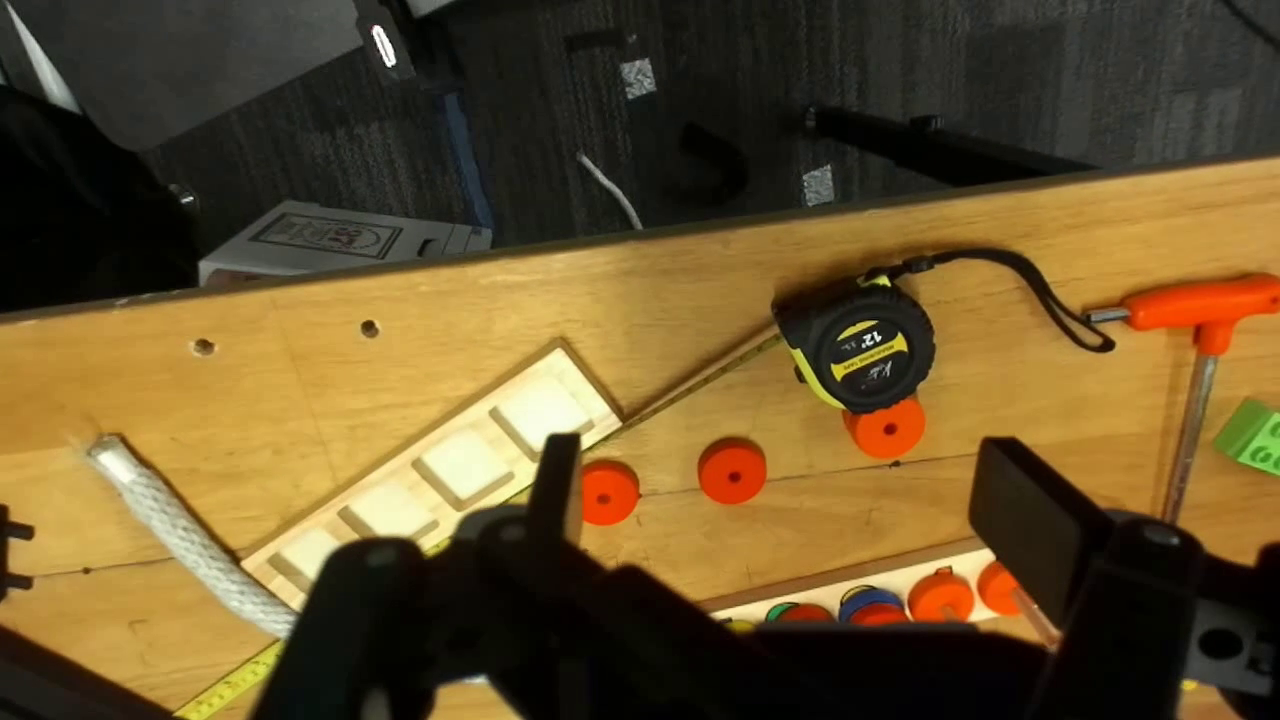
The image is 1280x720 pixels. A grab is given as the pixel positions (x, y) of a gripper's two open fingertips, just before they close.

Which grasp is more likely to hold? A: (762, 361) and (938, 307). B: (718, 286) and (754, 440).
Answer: A

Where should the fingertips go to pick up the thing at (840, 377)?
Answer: [[765, 358], [933, 296]]

